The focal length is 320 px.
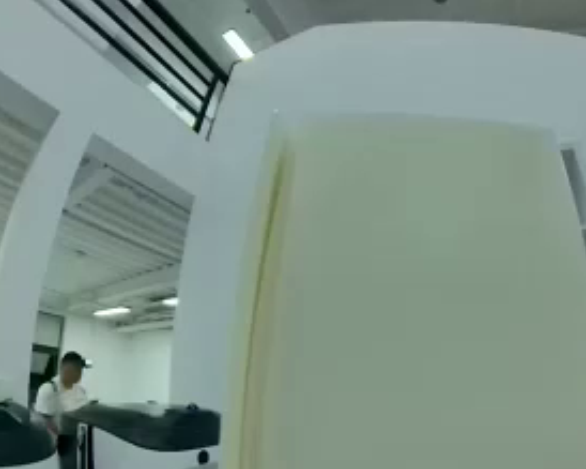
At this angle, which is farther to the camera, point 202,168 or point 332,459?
point 202,168

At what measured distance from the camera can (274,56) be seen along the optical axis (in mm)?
2530

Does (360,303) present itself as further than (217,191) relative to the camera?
No

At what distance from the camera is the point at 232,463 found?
0.068 metres

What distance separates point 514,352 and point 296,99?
7.248 feet

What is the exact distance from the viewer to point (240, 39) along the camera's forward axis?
4.378m

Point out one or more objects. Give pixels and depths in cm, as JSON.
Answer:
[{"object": "slab", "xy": [418, 384], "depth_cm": 6.6}]

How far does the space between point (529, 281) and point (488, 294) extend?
13 millimetres

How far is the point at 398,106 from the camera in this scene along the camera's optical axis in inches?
62.15

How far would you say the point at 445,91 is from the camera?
1.454m

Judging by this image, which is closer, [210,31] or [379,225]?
[379,225]

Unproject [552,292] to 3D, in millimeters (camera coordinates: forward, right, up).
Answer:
(65, 67, -14)

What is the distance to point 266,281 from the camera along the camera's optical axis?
0.090 m

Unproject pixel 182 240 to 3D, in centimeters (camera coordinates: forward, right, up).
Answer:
(327.5, -106.5, -4.8)

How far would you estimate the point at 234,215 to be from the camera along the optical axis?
1937 millimetres

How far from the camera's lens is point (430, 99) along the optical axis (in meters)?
1.481

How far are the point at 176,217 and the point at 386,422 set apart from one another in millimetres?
3064

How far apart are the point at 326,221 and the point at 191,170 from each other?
2310 mm
